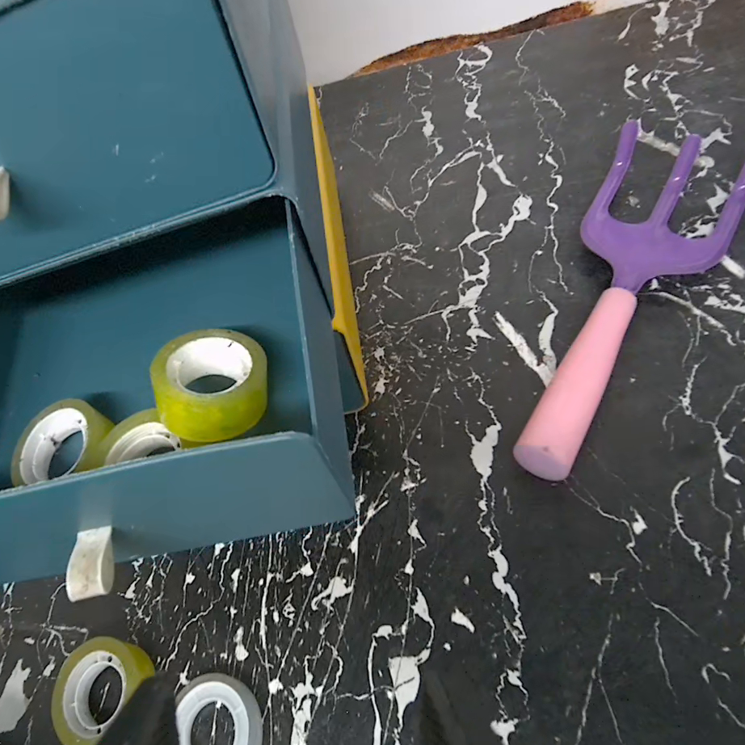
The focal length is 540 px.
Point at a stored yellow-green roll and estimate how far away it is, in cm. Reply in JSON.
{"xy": [206, 418], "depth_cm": 21.3}
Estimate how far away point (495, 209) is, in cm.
35.5
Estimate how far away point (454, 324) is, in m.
0.322
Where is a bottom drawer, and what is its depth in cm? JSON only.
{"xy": [56, 338], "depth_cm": 30.4}
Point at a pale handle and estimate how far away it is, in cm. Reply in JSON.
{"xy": [551, 439], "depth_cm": 24.7}
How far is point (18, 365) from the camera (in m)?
0.304
